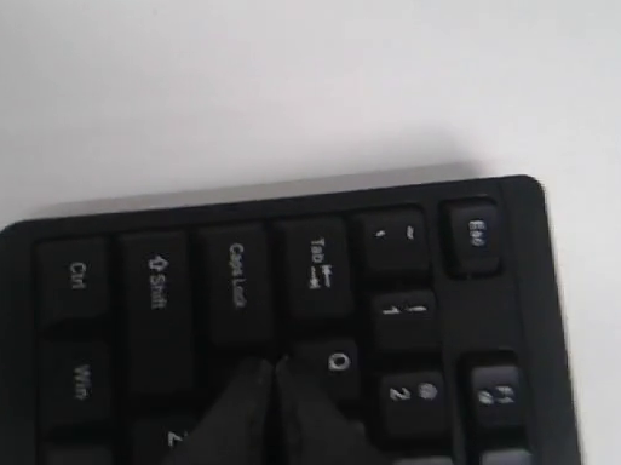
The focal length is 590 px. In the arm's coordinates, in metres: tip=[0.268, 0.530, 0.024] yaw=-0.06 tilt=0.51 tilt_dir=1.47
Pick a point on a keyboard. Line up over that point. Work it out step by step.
Keyboard: pixel (413, 293)
Spot straight below the gripper: (265, 416)
Error right in the image ~ 0.033 m
Error up in the image ~ 0.030 m
Image right, in the arm's axes = (cos(yaw), sin(yaw)) = (cos(-0.06), sin(-0.06)) = (0.998, -0.060)
Image up, in the arm's axes = (-sin(yaw), cos(yaw)) = (0.060, 0.998)
Move = error right * image right + error up * image up = 0.033 * (0.998, -0.060) + 0.030 * (0.060, 0.998) = (0.035, 0.028) m
Goal = tip + move = (0.268, 0.530) + (0.035, 0.028) = (0.303, 0.558) m
Distance to move = sqrt(0.035**2 + 0.028**2) = 0.045 m
Already lined up (within 0.02 m)? 0.045 >= 0.02, so no
